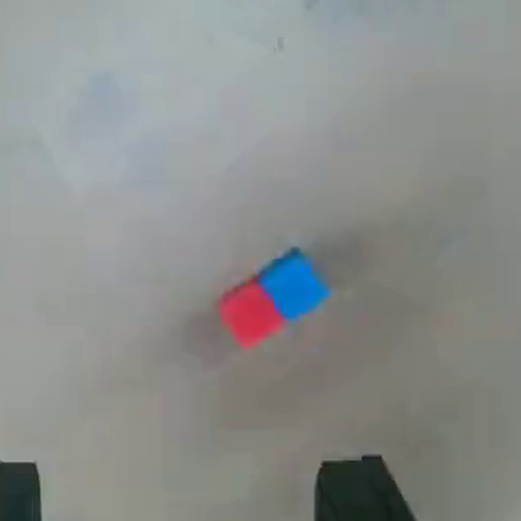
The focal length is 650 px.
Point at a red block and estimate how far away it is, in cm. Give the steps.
Pixel: (249, 311)
Endpoints: (234, 288), (265, 338)
Size in pixels = sqrt((265 - 234)^2 + (338 - 288)^2) = 59 px
Physical size ≈ 4.1 cm
Depth = focal length * physical size / size in pixels = 650 * 4.1 / 59 = 45.2 cm
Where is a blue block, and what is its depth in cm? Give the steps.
Pixel: (299, 284)
Endpoints: (277, 261), (310, 310)
Size in pixels = sqrt((310 - 277)^2 + (310 - 261)^2) = 59 px
Physical size ≈ 4.1 cm
Depth = focal length * physical size / size in pixels = 650 * 4.1 / 59 = 45.2 cm
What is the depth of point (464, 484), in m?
0.515
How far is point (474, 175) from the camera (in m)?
0.466
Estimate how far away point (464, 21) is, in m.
0.444
